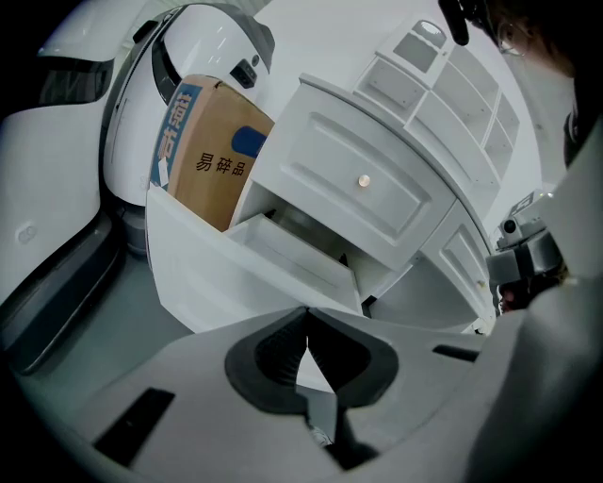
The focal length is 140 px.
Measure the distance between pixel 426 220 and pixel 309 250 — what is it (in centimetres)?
30.1

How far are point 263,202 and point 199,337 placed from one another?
1.245ft

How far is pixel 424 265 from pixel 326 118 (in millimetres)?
1051

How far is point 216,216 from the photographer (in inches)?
15.49

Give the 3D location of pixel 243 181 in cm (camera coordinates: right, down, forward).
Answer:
(-18.4, -18.1, 40.2)

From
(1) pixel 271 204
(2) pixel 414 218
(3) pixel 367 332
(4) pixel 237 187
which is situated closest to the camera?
(3) pixel 367 332

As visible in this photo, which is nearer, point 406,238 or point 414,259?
point 406,238

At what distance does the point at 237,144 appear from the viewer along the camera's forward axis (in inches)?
11.30

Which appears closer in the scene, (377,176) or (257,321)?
(257,321)

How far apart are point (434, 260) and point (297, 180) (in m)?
0.35

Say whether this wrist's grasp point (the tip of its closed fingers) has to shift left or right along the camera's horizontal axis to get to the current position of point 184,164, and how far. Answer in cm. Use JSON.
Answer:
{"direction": "left", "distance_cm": 24.1}

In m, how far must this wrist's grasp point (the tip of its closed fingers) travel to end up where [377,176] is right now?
0.24

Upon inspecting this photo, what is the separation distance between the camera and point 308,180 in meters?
0.25

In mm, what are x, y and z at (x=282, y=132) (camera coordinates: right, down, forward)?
(-39, -198, 223)

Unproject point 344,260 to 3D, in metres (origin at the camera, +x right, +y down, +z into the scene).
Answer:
(0.170, 0.086, 0.573)

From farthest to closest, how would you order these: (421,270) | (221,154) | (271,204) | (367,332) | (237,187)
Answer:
(421,270), (271,204), (237,187), (221,154), (367,332)

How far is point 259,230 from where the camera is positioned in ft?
1.33

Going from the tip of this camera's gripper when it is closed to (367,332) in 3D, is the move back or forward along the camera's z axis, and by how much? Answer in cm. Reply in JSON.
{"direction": "back", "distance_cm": 4.7}

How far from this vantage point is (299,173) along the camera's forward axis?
0.25m

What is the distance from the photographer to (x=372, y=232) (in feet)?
0.87

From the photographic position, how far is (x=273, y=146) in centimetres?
23.5

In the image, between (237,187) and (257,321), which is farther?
(237,187)

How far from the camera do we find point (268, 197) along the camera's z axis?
1.332ft

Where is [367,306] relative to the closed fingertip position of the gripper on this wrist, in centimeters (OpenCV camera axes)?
(53.0, 49.7, 95.6)

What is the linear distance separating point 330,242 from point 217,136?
22.98 inches

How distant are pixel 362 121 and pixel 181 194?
387mm

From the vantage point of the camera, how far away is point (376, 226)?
26.0 centimetres
